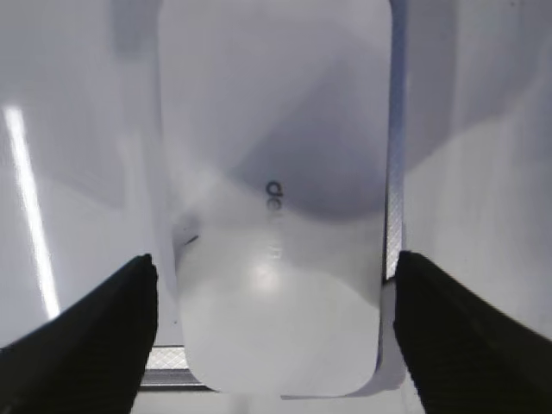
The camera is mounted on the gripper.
From where the picture was taken, the eraser seen at (276, 190) is about 4.5 inches away.
The camera depth at the point at (518, 174) is 6.1 inches.
The point at (508, 395) appears at a camera distance of 2.6 inches.
Between the point at (428, 152) and the point at (309, 237), the one closer to the camera is the point at (309, 237).
The z-distance from the camera to the point at (210, 384) is 5.5 inches.
From the point at (78, 68) to the eraser seen at (276, 190) it is 3.3 inches.
